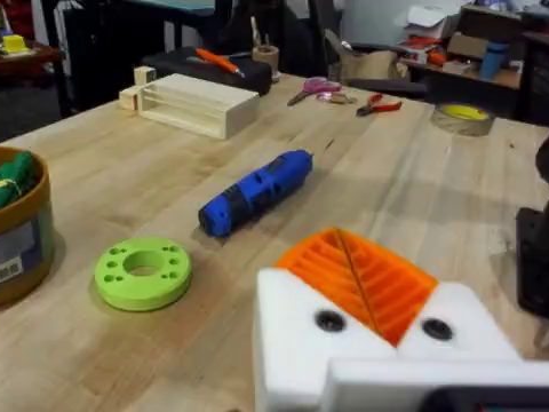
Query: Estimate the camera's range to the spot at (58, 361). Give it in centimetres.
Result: 30.7 centimetres
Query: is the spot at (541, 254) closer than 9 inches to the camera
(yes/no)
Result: no
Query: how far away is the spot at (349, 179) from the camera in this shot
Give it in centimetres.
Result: 60.4 centimetres
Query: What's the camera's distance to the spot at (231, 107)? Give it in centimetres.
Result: 66.5 centimetres
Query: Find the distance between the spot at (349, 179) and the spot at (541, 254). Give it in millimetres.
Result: 241 millimetres
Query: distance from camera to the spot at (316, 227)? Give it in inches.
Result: 19.5 inches
